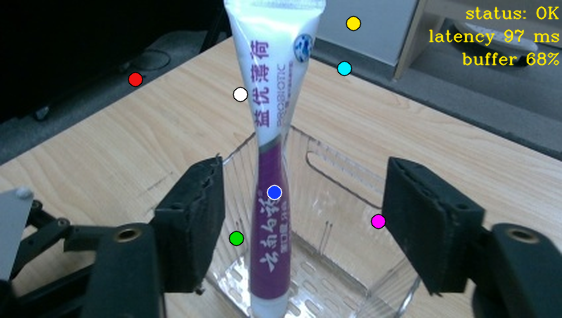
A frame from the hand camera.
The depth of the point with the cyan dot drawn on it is 1.369 m.
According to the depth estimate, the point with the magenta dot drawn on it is 0.165 m from the camera.
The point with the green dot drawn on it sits 0.215 m from the camera.
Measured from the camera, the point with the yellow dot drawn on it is 1.347 m away.
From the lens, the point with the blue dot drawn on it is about 0.150 m away.
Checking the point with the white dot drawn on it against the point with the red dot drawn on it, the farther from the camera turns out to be the point with the red dot drawn on it.
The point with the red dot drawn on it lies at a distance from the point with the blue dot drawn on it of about 1.496 m.
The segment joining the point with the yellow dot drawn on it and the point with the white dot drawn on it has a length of 1.187 m.
